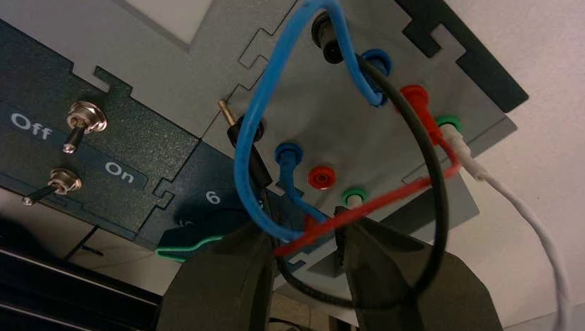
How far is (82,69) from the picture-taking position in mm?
128

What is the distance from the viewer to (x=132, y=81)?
13.0cm

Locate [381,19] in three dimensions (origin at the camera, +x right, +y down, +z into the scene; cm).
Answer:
(3.2, -5.3, 10.9)

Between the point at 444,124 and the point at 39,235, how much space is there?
604 mm

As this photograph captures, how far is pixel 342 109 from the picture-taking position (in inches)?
5.21

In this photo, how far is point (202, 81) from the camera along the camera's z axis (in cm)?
12.8

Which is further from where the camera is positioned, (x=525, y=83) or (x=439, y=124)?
(x=525, y=83)

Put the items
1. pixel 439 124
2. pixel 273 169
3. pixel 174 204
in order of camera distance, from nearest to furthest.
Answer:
pixel 439 124 → pixel 273 169 → pixel 174 204

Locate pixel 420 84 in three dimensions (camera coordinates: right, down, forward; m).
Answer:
(0.053, -0.033, 0.123)

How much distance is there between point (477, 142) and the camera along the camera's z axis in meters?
0.137

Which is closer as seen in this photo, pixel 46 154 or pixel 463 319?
pixel 463 319

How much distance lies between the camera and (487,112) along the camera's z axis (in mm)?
128

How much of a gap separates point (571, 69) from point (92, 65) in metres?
0.277

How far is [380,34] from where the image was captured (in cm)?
11.2

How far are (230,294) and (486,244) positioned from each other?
32.7 centimetres

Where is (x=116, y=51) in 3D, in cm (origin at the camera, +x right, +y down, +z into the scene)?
(-7.3, -4.7, 12.3)

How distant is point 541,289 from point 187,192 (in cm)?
42.3

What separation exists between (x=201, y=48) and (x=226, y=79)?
0.051 feet

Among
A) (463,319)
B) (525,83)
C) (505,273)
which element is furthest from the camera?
(505,273)

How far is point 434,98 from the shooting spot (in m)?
0.126

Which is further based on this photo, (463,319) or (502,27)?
(502,27)

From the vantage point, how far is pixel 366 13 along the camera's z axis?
10.8 centimetres

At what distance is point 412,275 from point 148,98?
0.127 metres
